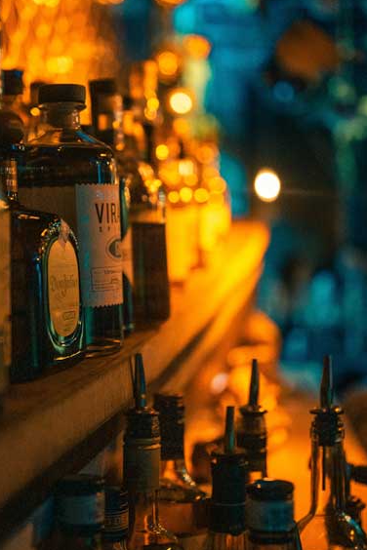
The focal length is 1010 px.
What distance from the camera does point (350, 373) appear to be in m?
5.84

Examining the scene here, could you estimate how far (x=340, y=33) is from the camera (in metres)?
6.23

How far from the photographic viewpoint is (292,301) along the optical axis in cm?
609

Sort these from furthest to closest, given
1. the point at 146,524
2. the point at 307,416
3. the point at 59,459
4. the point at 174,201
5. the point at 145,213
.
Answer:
1. the point at 307,416
2. the point at 174,201
3. the point at 145,213
4. the point at 146,524
5. the point at 59,459

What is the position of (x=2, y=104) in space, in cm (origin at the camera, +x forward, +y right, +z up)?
(109, -20, 19)

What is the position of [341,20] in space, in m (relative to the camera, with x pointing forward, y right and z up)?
(6.20, 0.97, 1.56)

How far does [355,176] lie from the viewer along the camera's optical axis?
6366 mm

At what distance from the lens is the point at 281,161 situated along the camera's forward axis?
6565 mm

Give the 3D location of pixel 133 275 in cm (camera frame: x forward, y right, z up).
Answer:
(131, -7, 0)

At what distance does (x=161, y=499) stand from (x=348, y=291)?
513 centimetres

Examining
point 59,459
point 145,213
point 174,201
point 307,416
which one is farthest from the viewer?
point 307,416

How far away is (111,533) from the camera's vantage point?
80 centimetres

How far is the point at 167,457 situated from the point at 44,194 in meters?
0.32

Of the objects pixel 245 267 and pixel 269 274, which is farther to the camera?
pixel 269 274

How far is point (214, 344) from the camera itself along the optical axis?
1.85 metres

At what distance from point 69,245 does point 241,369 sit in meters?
1.59

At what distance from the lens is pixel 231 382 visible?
87.6 inches

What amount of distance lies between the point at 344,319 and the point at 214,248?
11.9ft

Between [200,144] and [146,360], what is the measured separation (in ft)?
5.85

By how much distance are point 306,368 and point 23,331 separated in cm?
496

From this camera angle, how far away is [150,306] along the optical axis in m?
1.32

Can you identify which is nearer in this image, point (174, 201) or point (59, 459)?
point (59, 459)

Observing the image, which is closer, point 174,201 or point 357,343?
point 174,201
